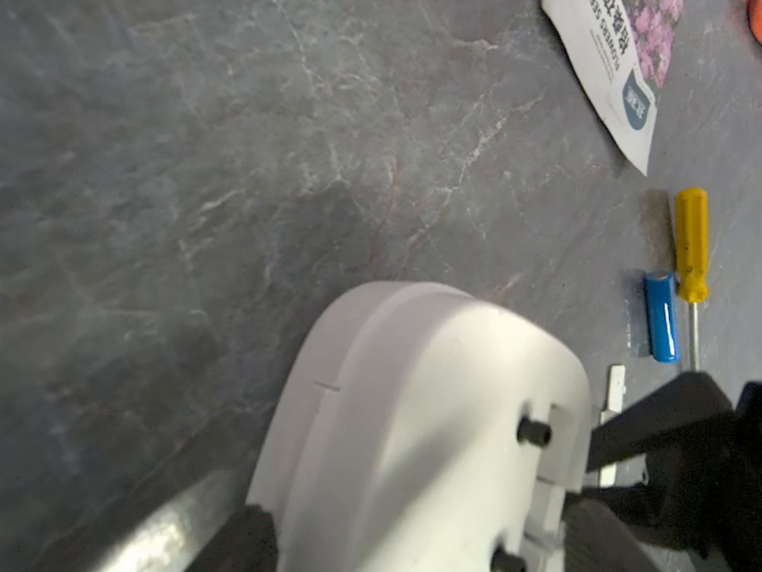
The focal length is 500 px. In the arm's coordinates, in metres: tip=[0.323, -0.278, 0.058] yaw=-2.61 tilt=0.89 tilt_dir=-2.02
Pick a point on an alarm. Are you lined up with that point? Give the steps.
Alarm: pixel (412, 410)
Spot straight below the gripper: (409, 527)
Gap right in the image ≈ 0.001 m
Gap up in the image ≈ 0.021 m
Image right, in the arm's axes = (cos(yaw), sin(yaw)) = (cos(-2.61), sin(-2.61)) = (-0.862, -0.507)
Image up, in the arm's axes = (-sin(yaw), cos(yaw)) = (0.507, -0.862)
Move = gap right * image right + gap up * image up = 0.001 * (-0.862, -0.507) + 0.021 * (0.507, -0.862) = (0.010, -0.019) m
Goal = tip + move = (0.323, -0.278) + (0.010, -0.019) = (0.333, -0.297) m
Length of the move = sqrt(0.010^2 + (-0.019)^2) = 0.021 m
Lined up (within 0.02 m)? 0.021 >= 0.02, so no
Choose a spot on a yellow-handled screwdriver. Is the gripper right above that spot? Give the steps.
Yellow-handled screwdriver: pixel (689, 242)
Spot straight below the gripper: (409, 527)
Gap right in the image ≈ 0.260 m
Gap up in the image ≈ 0.050 m
Image right, in the arm's axes = (cos(yaw), sin(yaw)) = (cos(-2.61), sin(-2.61)) = (-0.862, -0.507)
Image up, in the arm's axes = (-sin(yaw), cos(yaw)) = (0.507, -0.862)
Move = gap right * image right + gap up * image up = 0.260 * (-0.862, -0.507) + 0.050 * (0.507, -0.862) = (-0.199, -0.175) m
Goal = tip + move = (0.323, -0.278) + (-0.199, -0.175) = (0.124, -0.453) m
Length of the move = sqrt((-0.199)^2 + (-0.175)^2) = 0.265 m
Lined up (within 0.02 m)? 0.265 >= 0.02, so no
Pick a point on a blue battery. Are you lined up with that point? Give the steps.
Blue battery: pixel (658, 315)
Spot straight below the gripper: (409, 527)
Gap right in the image ≈ 0.223 m
Gap up in the image ≈ 0.013 m
Image right, in the arm's axes = (cos(yaw), sin(yaw)) = (cos(-2.61), sin(-2.61)) = (-0.862, -0.507)
Image up, in the arm's axes = (-sin(yaw), cos(yaw)) = (0.507, -0.862)
Move = gap right * image right + gap up * image up = 0.223 * (-0.862, -0.507) + 0.013 * (0.507, -0.862) = (-0.186, -0.124) m
Goal = tip + move = (0.323, -0.278) + (-0.186, -0.124) = (0.137, -0.402) m
Length of the move = sqrt((-0.186)^2 + (-0.124)^2) = 0.224 m
Lined up (within 0.02 m)? 0.224 >= 0.02, so no
